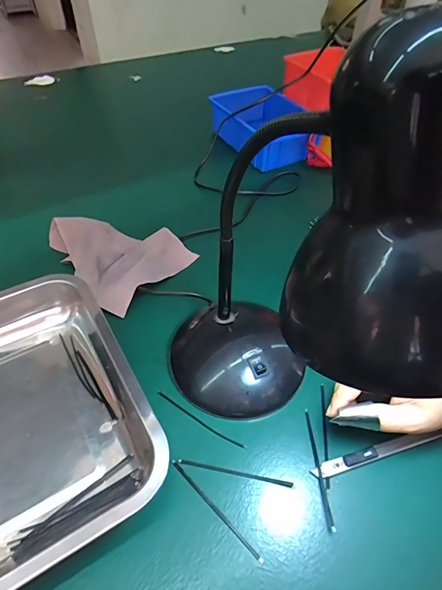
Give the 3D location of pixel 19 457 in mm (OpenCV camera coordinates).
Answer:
(-172, 139, 313)

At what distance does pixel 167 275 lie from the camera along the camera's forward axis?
1.489 ft

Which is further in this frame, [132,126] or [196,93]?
[132,126]

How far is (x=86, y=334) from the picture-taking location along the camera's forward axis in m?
0.38

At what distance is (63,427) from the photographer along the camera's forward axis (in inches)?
13.00

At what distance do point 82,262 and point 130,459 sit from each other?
255 mm

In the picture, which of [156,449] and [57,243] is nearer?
[156,449]

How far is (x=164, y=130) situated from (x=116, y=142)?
0.16 meters

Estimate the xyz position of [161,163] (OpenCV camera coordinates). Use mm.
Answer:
(-174, -386, 1083)

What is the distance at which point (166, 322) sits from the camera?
40.7cm

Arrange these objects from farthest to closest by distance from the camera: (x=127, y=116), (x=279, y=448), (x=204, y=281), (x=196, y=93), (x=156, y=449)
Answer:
(x=127, y=116) > (x=196, y=93) > (x=204, y=281) > (x=279, y=448) > (x=156, y=449)

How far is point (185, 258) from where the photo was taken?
18.89 inches

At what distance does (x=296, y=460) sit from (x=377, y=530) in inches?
2.94

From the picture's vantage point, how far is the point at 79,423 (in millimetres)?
332

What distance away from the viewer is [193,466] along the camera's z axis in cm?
31.0

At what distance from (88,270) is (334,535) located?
1.223 ft

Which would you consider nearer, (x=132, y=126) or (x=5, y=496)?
(x=5, y=496)

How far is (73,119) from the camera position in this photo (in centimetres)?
102.2

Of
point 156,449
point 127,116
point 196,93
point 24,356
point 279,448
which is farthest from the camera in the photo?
point 127,116

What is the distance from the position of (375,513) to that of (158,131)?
3.252ft

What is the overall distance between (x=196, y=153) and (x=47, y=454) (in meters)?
0.87

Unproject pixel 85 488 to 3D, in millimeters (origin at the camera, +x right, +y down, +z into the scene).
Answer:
(-110, 157, 298)

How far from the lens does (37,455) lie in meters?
0.31
